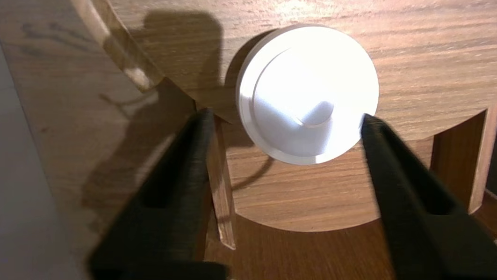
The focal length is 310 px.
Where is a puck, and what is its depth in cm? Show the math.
Location: (306, 93)
Edge pixels: (236, 95), (378, 95)
Apparent span = 378 - 236 = 142 px
Actual span ≈ 7.5 cm
Distance = focal length × actual span / apparent span = 310 × 7.5 / 142 = 16.4 cm
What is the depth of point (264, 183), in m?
0.35
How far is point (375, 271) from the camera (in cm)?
32.2
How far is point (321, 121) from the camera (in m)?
0.16
